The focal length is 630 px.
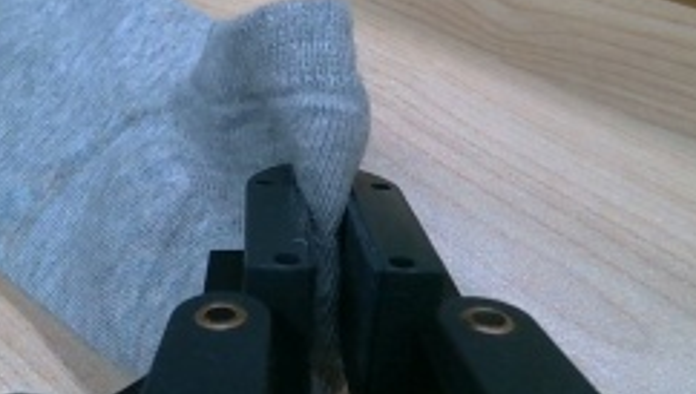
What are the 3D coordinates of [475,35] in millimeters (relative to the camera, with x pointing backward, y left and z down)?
(-160, -31, -40)

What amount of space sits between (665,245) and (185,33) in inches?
4.30

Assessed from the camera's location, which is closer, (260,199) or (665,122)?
(260,199)

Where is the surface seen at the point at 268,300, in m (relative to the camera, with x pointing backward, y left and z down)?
(-0.074, 0.010, 0.012)

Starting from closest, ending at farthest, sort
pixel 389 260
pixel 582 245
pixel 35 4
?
1. pixel 389 260
2. pixel 582 245
3. pixel 35 4

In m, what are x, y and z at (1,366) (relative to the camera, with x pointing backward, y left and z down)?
(-0.116, 0.069, 0.034)

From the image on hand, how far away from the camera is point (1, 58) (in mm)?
141

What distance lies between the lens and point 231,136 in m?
0.103

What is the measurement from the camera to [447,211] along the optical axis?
0.133 meters

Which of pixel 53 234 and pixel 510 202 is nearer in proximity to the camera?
pixel 53 234

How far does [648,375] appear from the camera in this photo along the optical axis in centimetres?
11.4

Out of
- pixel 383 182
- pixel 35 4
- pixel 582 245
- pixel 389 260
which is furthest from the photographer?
pixel 35 4

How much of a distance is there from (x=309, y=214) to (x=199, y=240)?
19mm

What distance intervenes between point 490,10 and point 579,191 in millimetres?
56

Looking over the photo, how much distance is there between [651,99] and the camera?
147mm

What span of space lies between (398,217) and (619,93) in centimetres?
8.5

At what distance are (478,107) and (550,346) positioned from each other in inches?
3.46

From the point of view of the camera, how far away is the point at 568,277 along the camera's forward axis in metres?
0.124

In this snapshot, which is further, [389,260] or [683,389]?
[683,389]

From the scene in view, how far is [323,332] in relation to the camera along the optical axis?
0.300 feet

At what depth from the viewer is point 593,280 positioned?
0.124 metres

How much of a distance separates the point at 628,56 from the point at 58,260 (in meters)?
0.133

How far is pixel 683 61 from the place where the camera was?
153 mm
